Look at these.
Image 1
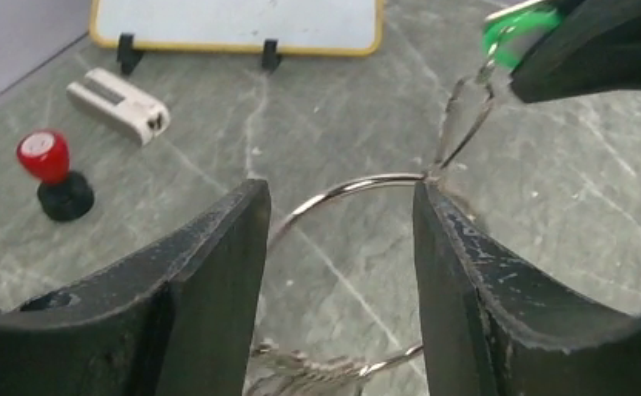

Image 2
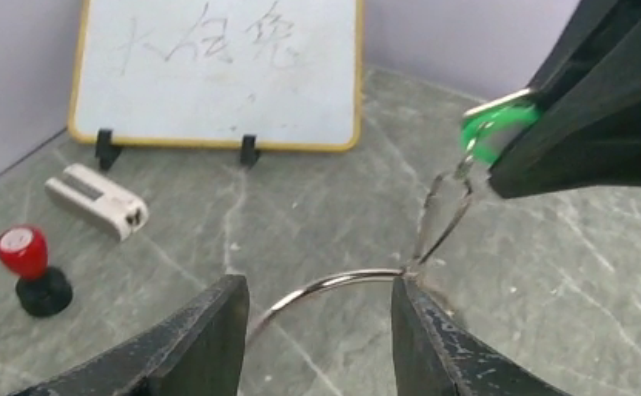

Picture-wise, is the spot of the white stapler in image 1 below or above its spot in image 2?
above
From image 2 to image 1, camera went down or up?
down
